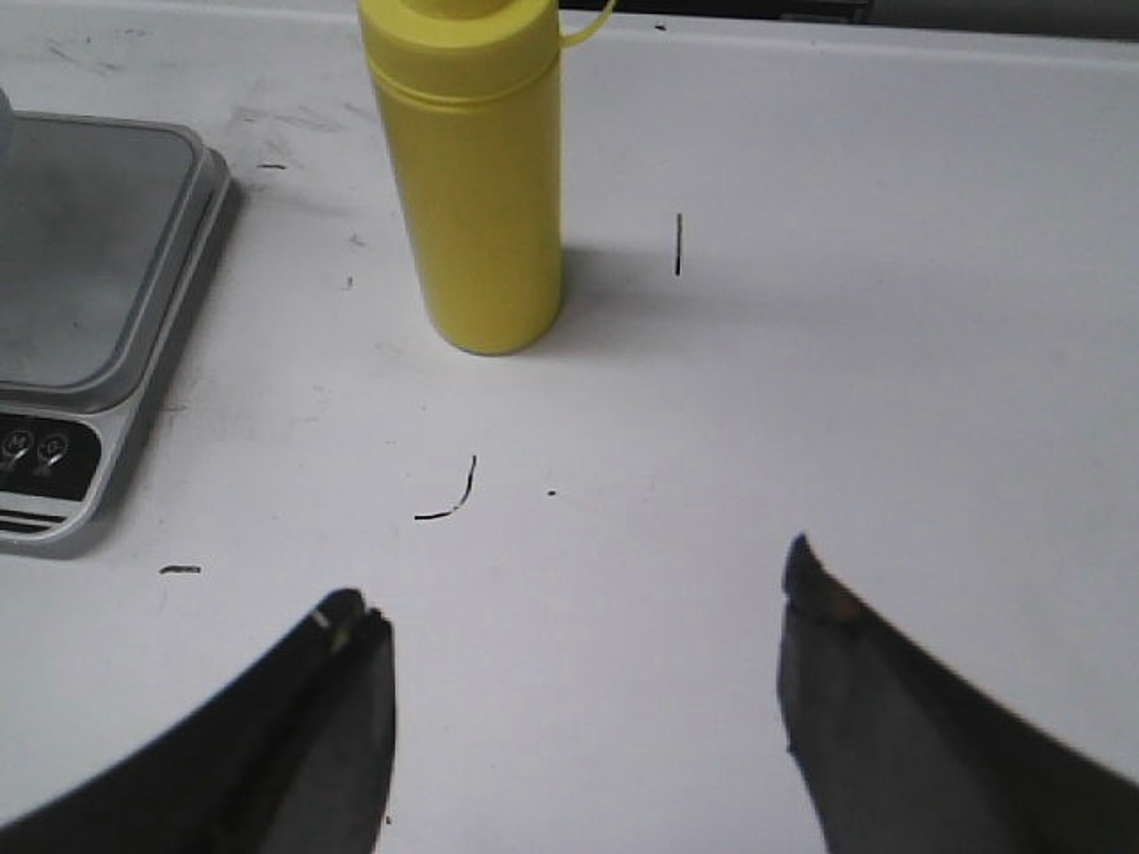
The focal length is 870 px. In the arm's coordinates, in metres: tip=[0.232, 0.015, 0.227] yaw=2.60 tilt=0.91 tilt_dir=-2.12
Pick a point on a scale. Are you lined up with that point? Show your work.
Scale: at (116, 209)
Where the gripper would land, going straight down: (588, 828)
Error right in the image ≈ -0.196 m
Error up in the image ≈ 0.241 m
Image right, in the arm's axes = (cos(yaw), sin(yaw)) = (cos(2.60), sin(2.60)) = (-0.857, 0.516)
Image up, in the arm's axes = (-sin(yaw), cos(yaw)) = (-0.516, -0.857)
Move = error right * image right + error up * image up = -0.196 * (-0.857, 0.516) + 0.241 * (-0.516, -0.857) = (0.044, -0.308) m
Goal = tip + move = (0.232, 0.015) + (0.044, -0.308) = (0.276, -0.293) m
Length of the move = sqrt(0.044^2 + (-0.308)^2) = 0.311 m
Lined up (within 0.02 m)? 0.311 >= 0.02, so no
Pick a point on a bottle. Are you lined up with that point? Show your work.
Bottle: at (465, 70)
Where the gripper would land, going straight down: (588, 828)
Error right in the image ≈ -0.031 m
Error up in the image ≈ 0.185 m
Image right, in the arm's axes = (cos(yaw), sin(yaw)) = (cos(2.60), sin(2.60)) = (-0.857, 0.516)
Image up, in the arm's axes = (-sin(yaw), cos(yaw)) = (-0.516, -0.857)
Move = error right * image right + error up * image up = -0.031 * (-0.857, 0.516) + 0.185 * (-0.516, -0.857) = (-0.069, -0.175) m
Goal = tip + move = (0.232, 0.015) + (-0.069, -0.175) = (0.163, -0.160) m
Length of the move = sqrt((-0.069)^2 + (-0.175)^2) = 0.188 m
Lined up (within 0.02 m)? 0.188 >= 0.02, so no
